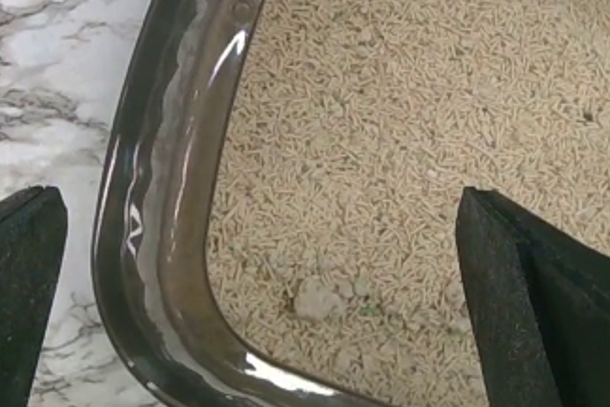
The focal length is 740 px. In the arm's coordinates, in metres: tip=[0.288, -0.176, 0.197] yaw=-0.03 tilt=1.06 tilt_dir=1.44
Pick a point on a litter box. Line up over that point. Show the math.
Litter box: pixel (166, 123)
Where the gripper would land: (209, 225)
Error right in the picture ≈ -0.018 m
Error up in the picture ≈ 0.028 m
Picture right, in the arm's axes = (cos(yaw), sin(yaw)) = (cos(-0.03), sin(-0.03)) = (1.000, -0.030)
Picture up, in the arm's axes = (-sin(yaw), cos(yaw)) = (0.030, 1.000)
Move = error right * picture right + error up * picture up = -0.018 * (1.000, -0.030) + 0.028 * (0.030, 1.000) = (-0.017, 0.029) m
Target = tip + move = (0.288, -0.176) + (-0.017, 0.029) = (0.271, -0.147) m
Length of the move = sqrt((-0.017)^2 + 0.029^2) = 0.034 m
Lined up already (within 0.02 m)? 0.034 >= 0.02, so no
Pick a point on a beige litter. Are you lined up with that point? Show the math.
Beige litter: pixel (437, 104)
Where the gripper would land: (209, 225)
Error right in the picture ≈ 0.103 m
Error up in the picture ≈ 0.055 m
Picture right, in the arm's axes = (cos(yaw), sin(yaw)) = (cos(-0.03), sin(-0.03)) = (1.000, -0.030)
Picture up, in the arm's axes = (-sin(yaw), cos(yaw)) = (0.030, 1.000)
Move = error right * picture right + error up * picture up = 0.103 * (1.000, -0.030) + 0.055 * (0.030, 1.000) = (0.105, 0.052) m
Target = tip + move = (0.288, -0.176) + (0.105, 0.052) = (0.393, -0.124) m
Length of the move = sqrt(0.105^2 + 0.052^2) = 0.117 m
Lined up (within 0.02 m)? 0.117 >= 0.02, so no
